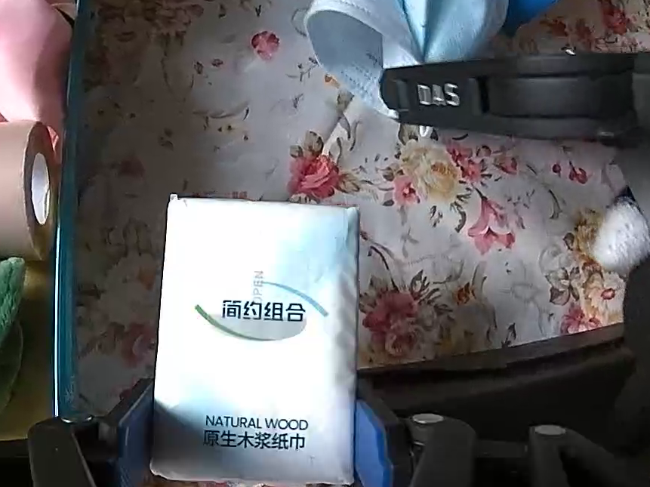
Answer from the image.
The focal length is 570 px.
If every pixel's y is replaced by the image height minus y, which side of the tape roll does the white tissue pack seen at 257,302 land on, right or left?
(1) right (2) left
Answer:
1
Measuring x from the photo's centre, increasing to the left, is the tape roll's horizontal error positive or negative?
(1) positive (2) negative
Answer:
1
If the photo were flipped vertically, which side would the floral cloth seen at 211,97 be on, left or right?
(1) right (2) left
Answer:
2
